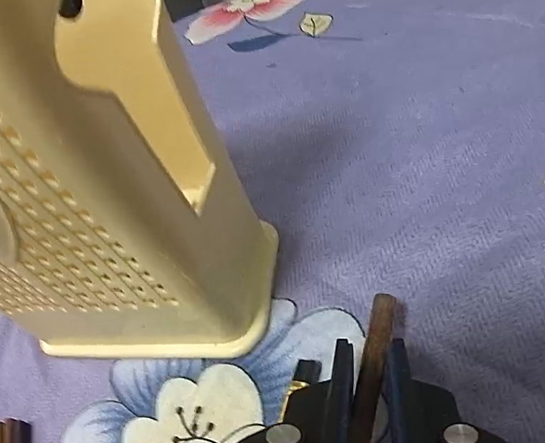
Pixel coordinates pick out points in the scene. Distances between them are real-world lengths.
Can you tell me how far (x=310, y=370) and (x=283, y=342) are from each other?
2.0 cm

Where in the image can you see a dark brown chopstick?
(378,335)

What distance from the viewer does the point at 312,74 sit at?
0.897 ft

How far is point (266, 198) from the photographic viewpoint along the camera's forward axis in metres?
0.207

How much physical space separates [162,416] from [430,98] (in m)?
0.197

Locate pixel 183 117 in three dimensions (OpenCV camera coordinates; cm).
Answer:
(-2.9, -3.2, 13.3)

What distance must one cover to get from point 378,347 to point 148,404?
0.095m

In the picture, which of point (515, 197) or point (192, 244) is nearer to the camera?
point (192, 244)

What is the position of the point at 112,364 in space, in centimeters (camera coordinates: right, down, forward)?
(-7.4, 6.2, 17.9)

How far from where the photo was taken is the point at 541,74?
189mm

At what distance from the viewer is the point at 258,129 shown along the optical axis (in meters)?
0.252

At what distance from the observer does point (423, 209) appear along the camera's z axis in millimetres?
164

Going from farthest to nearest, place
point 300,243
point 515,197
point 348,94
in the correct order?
point 348,94 → point 300,243 → point 515,197

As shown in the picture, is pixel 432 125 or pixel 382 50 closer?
pixel 432 125

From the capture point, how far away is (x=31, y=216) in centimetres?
10.8

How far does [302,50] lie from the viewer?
306 mm

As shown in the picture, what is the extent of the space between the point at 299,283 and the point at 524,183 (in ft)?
0.325

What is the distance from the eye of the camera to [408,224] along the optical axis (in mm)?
163
